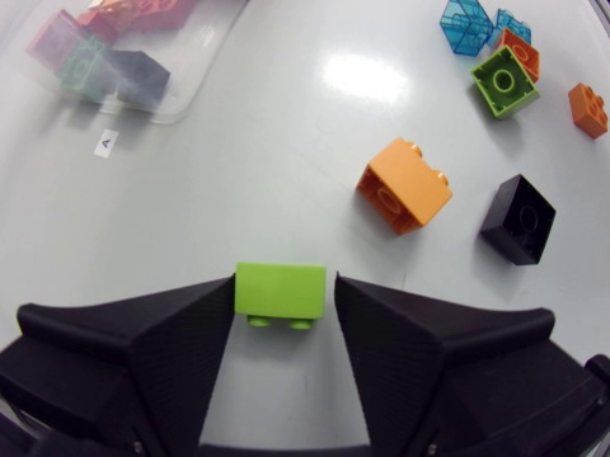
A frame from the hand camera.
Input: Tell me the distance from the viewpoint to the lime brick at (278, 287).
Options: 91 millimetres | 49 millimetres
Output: 91 millimetres
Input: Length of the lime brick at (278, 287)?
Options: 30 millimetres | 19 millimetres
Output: 30 millimetres
